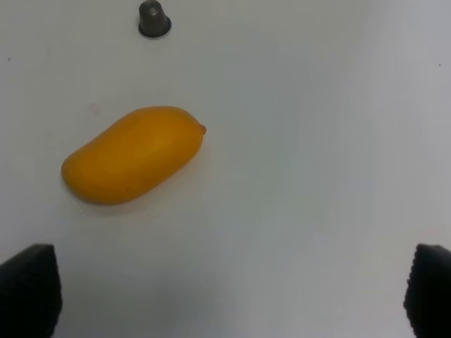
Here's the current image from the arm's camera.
In the gripper's forward direction, the gap from the tips to the orange mango measures 0.22m.
The side of the gripper that the orange mango is on is the left.
Measured left/right from the fingertips, the grey knob sits 0.07m to the left.
Depth-wise, along the approach, the grey knob lies in front of the fingers by 0.37m.
According to the wrist camera, the grey knob sits relative to the claw's center line at 0.05m up.
